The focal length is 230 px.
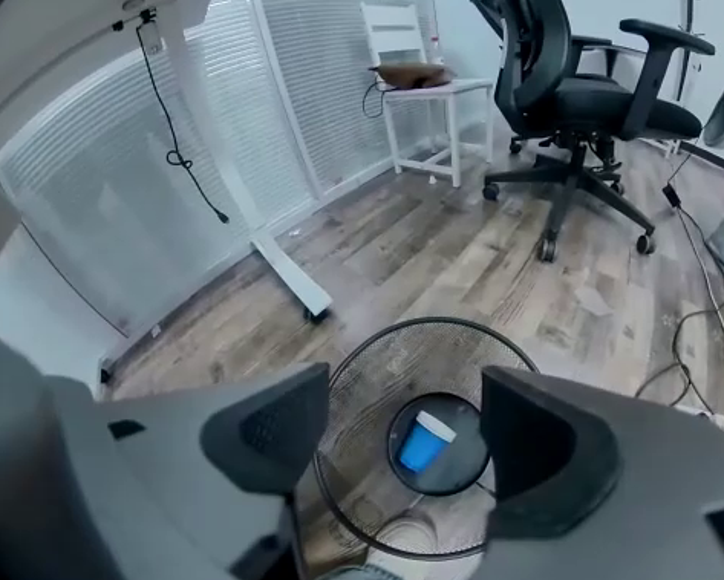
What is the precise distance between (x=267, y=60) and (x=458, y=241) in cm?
98.5

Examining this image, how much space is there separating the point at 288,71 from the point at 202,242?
760mm

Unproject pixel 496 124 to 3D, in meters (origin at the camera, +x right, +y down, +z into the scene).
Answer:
(1.095, -1.360, 1.407)

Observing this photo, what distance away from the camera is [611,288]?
0.41m

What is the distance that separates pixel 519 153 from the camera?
0.99 metres

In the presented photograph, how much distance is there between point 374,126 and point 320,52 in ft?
1.48

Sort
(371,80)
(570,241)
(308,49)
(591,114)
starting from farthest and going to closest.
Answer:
(371,80)
(308,49)
(570,241)
(591,114)

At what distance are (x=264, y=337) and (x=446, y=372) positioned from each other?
19.29 inches

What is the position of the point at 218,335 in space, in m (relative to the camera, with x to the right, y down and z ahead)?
(-0.456, 0.154, 0.701)

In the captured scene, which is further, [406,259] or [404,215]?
[404,215]

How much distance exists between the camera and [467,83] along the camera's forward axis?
0.63 metres

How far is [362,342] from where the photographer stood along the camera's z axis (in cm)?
56.2

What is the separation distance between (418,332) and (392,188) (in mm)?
771

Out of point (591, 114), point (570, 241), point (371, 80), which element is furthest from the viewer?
point (371, 80)

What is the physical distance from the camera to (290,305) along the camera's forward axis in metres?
0.71

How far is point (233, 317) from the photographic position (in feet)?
2.42

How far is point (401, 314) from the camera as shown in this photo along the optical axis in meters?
0.58

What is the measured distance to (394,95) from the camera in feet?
2.51

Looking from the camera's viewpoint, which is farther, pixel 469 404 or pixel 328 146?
pixel 328 146

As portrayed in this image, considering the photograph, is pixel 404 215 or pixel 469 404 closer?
pixel 469 404

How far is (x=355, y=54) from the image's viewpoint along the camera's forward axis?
747 millimetres

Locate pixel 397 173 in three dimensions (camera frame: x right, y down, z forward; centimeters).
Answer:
(17.9, -62.6, 113.5)

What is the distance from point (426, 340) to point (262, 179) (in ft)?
2.87
